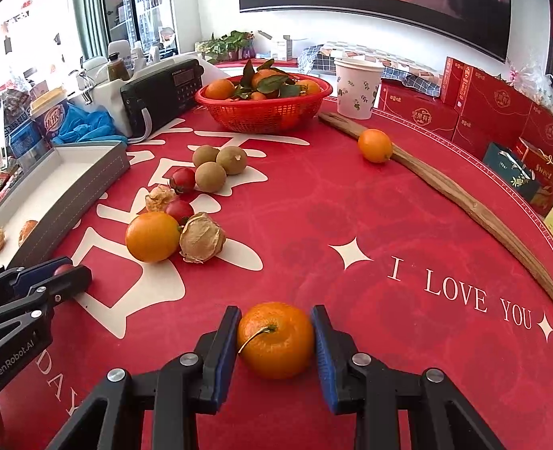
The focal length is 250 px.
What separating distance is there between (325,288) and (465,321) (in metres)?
0.10

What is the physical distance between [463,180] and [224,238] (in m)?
0.26

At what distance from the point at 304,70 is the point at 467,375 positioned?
1.55 metres

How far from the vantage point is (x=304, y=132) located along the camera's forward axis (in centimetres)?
27.8

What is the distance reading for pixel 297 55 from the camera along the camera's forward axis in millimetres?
1433

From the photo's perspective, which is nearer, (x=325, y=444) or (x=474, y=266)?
(x=325, y=444)

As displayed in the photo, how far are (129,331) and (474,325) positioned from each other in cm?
21.4

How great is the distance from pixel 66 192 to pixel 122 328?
0.486 ft

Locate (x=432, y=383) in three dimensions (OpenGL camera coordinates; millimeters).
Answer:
(52, -50, -56)

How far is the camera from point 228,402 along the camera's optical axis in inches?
3.68

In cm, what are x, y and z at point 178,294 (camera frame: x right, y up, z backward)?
(-5.8, -4.1, -13.5)

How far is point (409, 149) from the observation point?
0.850ft

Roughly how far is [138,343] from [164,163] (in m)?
0.19

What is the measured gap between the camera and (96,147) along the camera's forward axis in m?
0.24

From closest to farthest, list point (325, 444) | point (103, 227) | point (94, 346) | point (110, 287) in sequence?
1. point (325, 444)
2. point (94, 346)
3. point (110, 287)
4. point (103, 227)

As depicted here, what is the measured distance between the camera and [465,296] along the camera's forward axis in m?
0.12

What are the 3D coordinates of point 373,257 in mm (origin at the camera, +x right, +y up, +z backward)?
(63, -20, -151)

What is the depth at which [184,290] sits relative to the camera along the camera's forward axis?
13.8 centimetres

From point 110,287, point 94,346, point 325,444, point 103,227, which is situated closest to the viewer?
point 325,444

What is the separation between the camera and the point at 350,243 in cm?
16.0

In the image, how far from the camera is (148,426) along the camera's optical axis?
81 millimetres

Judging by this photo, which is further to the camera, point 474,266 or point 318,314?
point 474,266

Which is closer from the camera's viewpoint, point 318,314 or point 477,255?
point 318,314
